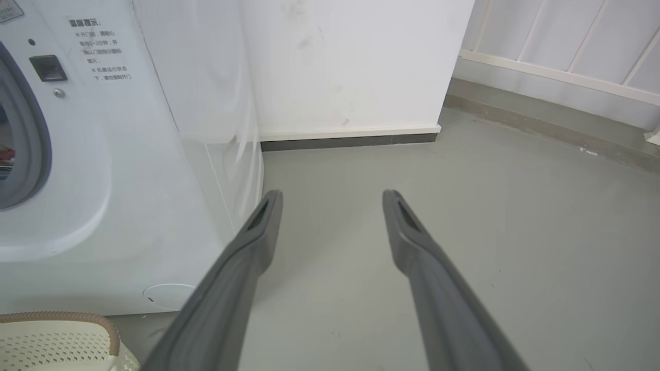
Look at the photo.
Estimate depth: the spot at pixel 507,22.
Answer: around 44.8 inches
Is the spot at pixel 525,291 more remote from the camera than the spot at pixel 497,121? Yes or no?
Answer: no
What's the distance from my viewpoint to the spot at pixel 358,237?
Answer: around 26.5 inches
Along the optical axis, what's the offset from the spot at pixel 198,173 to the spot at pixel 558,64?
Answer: around 32.9 inches
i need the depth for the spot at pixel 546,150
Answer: around 39.5 inches
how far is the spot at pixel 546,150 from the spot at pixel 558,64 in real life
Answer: around 18.9 inches
